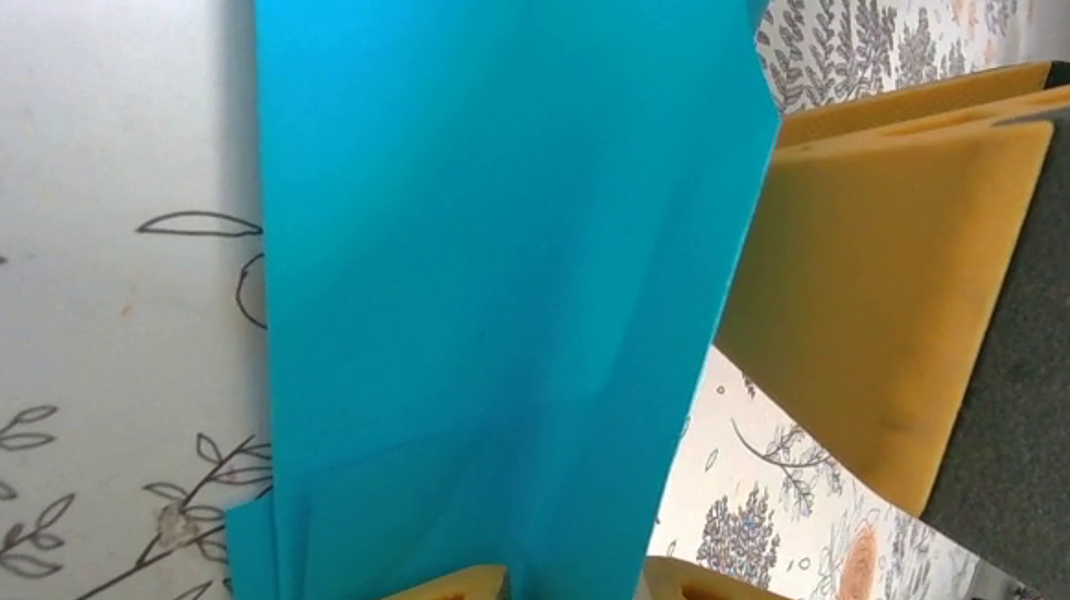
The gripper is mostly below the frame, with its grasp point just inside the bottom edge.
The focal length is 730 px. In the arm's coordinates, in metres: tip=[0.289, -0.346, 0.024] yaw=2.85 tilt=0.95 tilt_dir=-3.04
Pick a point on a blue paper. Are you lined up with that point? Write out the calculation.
Blue paper: at (518, 115)
Spot straight below the gripper: (557, 590)
Error right in the image ≈ -0.002 m
Error up in the image ≈ 0.061 m
Image right, in the arm's axes = (cos(yaw), sin(yaw)) = (cos(2.85), sin(2.85)) = (-0.958, 0.287)
Image up, in the arm's axes = (-sin(yaw), cos(yaw)) = (-0.287, -0.958)
Move = error right × image right + error up × image up = -0.002 × (-0.958, 0.287) + 0.061 × (-0.287, -0.958) = (-0.016, -0.059) m
New position = tip + move = (0.289, -0.346) + (-0.016, -0.059) = (0.273, -0.405) m
Length of the move = √((-0.016)² + (-0.059)²) = 0.061 m
Lined up (within 0.02 m)? 0.061 ≥ 0.02, so no
